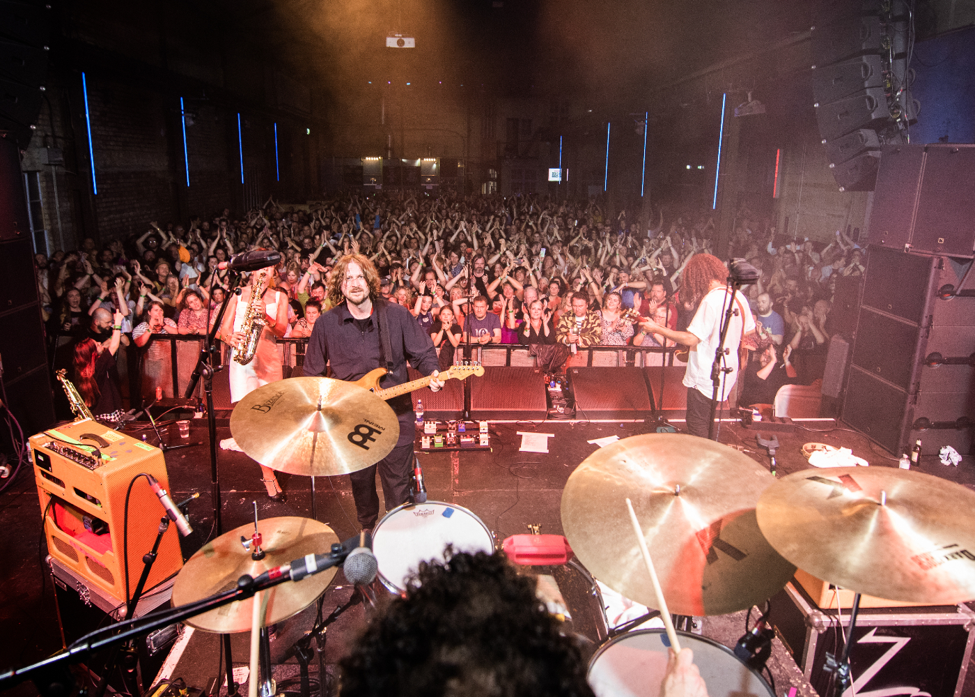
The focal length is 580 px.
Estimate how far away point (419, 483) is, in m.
2.699
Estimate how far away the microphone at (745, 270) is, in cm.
331.8
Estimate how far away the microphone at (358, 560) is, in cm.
133.2
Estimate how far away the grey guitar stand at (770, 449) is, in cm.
489.8
